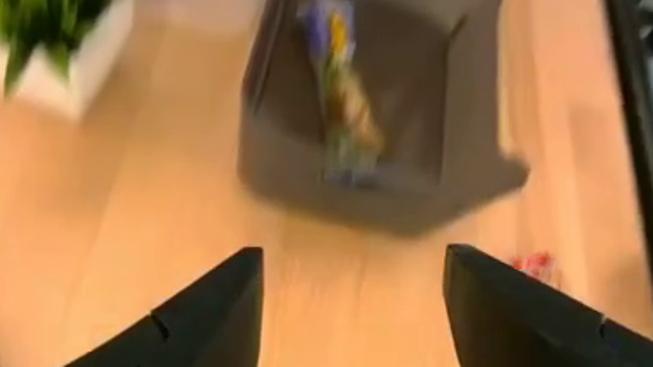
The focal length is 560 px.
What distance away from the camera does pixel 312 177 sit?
269mm

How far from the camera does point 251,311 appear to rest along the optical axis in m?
0.09

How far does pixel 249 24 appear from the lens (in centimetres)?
36.4

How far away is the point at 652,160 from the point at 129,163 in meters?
0.35

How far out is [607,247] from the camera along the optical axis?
14.25 inches

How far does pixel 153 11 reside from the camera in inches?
13.70

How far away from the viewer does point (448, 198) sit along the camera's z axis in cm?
25.9

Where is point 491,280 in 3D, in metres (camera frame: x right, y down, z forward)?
(0.025, 0.015, 0.088)

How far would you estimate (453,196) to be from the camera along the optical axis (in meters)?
0.26

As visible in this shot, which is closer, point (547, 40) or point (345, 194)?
point (345, 194)

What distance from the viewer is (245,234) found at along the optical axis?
29.9cm

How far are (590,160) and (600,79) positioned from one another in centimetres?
7.8

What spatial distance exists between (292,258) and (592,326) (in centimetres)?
23.5

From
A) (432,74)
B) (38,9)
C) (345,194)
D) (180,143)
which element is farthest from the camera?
(432,74)

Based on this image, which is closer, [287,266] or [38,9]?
[38,9]

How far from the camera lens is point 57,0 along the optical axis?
0.690ft

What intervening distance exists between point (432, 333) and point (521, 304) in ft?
0.77

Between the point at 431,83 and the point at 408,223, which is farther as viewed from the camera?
the point at 431,83

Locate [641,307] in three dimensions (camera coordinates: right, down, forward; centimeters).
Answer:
(19.0, 7.5, 35.0)

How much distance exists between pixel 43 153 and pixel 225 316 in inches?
10.08

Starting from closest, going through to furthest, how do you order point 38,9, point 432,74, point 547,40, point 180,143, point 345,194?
point 38,9
point 345,194
point 180,143
point 432,74
point 547,40

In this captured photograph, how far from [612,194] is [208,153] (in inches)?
10.55

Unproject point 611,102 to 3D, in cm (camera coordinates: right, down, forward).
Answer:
(20.9, -6.0, 42.3)
